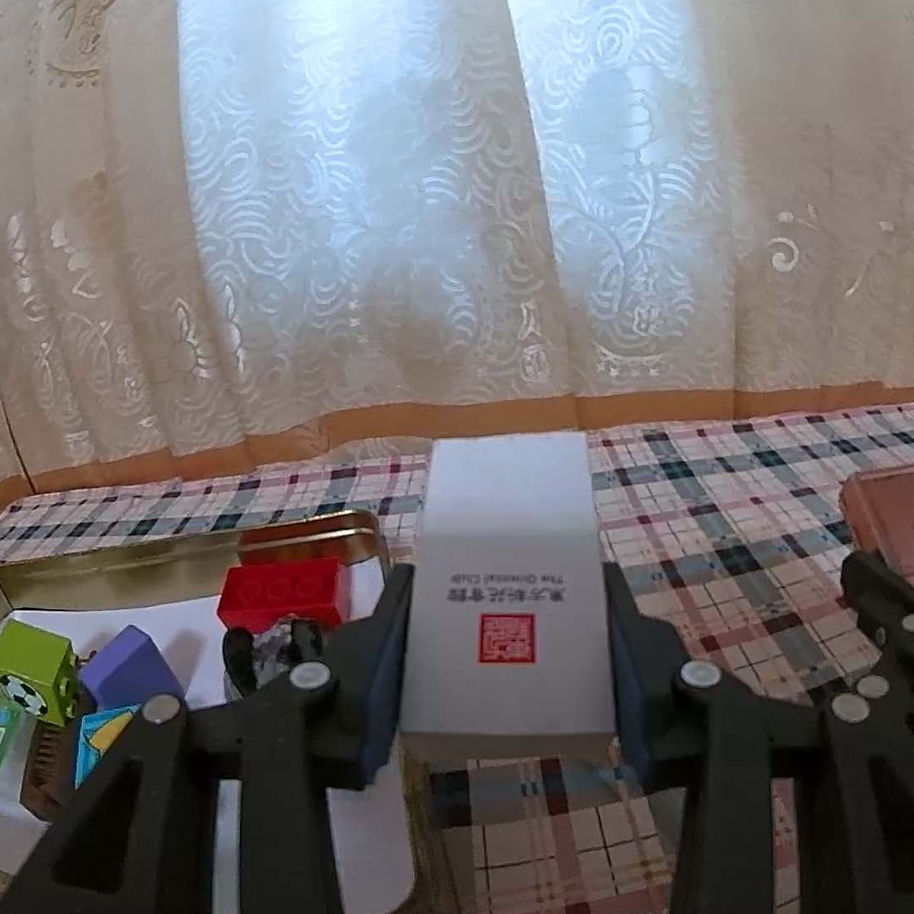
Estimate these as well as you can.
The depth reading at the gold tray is 23.6 centimeters.
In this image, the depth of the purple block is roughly 15.7 centimeters.
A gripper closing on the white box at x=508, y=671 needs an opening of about 3.9 centimeters.
